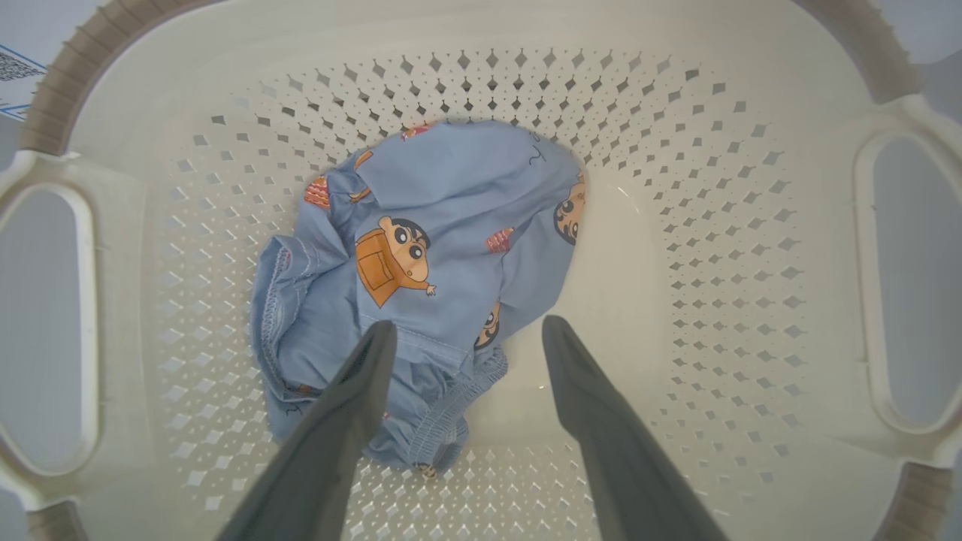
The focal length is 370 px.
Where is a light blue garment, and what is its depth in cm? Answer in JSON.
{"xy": [450, 196], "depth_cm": 20.4}
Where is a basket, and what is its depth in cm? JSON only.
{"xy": [677, 151], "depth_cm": 18.9}
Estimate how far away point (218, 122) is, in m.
0.15
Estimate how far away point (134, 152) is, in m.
0.14
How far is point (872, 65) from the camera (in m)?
0.10
